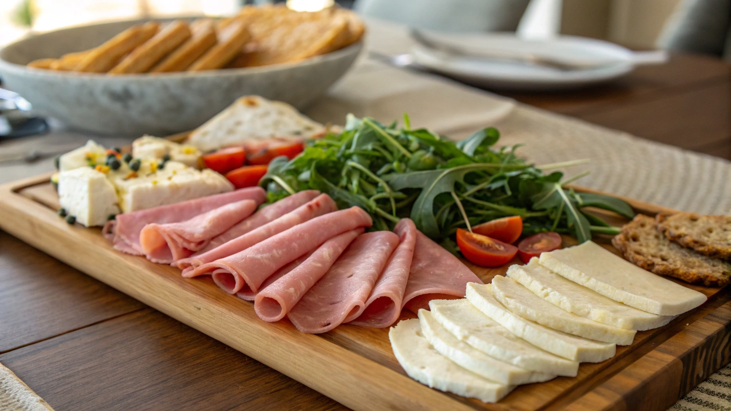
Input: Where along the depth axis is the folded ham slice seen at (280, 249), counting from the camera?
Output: 533 mm
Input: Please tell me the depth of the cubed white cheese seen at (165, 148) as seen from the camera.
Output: 660 mm
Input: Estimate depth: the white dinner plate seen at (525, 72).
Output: 928 mm
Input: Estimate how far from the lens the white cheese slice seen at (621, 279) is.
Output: 523 mm
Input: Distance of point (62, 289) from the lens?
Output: 563 mm
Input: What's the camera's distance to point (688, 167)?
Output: 729 mm
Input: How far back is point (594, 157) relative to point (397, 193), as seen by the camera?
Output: 163 mm
